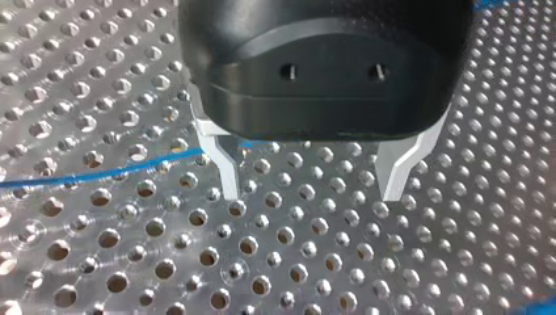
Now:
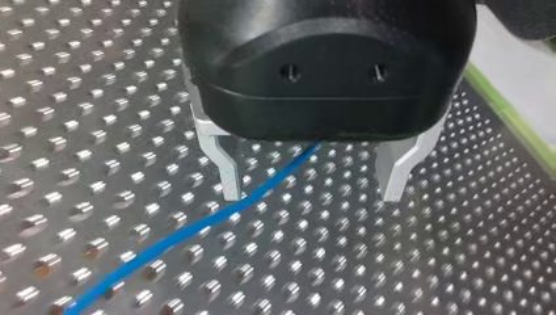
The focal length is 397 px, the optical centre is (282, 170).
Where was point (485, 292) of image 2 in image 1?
out of view
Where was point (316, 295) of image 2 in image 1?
[510, 129]
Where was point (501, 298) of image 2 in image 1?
out of view
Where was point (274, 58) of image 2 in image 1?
on the gripper
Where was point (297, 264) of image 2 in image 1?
[496, 106]
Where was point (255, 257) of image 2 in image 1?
[466, 93]
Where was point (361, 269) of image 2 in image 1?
[545, 123]
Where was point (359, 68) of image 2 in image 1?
on the gripper
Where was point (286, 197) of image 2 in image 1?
[489, 60]
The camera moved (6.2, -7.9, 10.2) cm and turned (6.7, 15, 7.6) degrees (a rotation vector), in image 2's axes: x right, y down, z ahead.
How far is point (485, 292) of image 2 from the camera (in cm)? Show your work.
Match in image 1: out of view, so can't triangulate
Depth ≈ 28.3 cm
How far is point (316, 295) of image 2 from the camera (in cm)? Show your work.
Match in image 1: (510, 129)
Lens distortion: small
Corrected for the turn = (510, 129) rotated by (-6.7, -15, -7.6) degrees = (383, 157)
Parallax in y = 157 - 295 = -138 px
Pixels from centre = 157 - 170 = -13 px
Depth = (focal length · move down - pixels from centre · move ahead) / parallax = (397 · (-7.9) - (-13) · 10.2) / (-138) = (-3136.3 - (-132.6)) / (-138) = -3003.7 / (-138) = 21.8 cm
